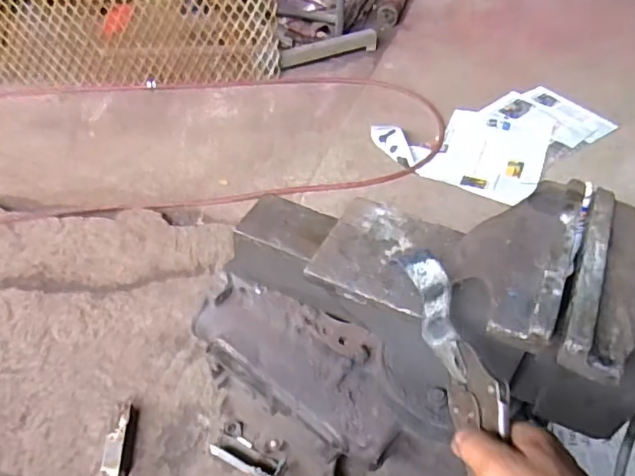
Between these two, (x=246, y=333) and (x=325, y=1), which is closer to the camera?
(x=246, y=333)

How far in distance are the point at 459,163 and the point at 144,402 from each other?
99.9 cm

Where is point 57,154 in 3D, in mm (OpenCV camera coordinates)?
(-701, -226, 1544)

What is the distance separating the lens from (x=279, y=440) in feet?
2.93

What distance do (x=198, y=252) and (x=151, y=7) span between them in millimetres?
829

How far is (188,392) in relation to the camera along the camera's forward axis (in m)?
1.01

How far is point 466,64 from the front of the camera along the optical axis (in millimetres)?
1941

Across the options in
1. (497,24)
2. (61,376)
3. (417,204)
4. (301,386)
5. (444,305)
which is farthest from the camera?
(497,24)

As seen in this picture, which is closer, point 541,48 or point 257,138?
point 257,138

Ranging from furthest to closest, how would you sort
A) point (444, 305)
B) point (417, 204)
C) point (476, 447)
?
1. point (417, 204)
2. point (444, 305)
3. point (476, 447)

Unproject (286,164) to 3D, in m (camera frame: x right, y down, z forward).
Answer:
(-0.083, -0.194, 1.519)

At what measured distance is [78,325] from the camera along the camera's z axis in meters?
1.11

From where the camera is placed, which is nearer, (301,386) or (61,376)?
(301,386)

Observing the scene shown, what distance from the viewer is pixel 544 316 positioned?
42.8cm

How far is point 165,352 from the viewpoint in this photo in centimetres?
106.9

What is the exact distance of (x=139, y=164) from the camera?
151.4 cm

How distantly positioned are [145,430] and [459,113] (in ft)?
4.10

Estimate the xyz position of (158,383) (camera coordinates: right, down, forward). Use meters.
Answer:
(-0.282, 0.257, 1.017)

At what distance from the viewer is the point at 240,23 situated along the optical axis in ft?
5.60

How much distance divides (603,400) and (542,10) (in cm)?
208.1

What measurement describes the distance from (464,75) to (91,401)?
59.58 inches

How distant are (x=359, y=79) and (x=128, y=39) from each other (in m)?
0.73

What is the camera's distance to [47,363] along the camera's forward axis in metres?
1.05
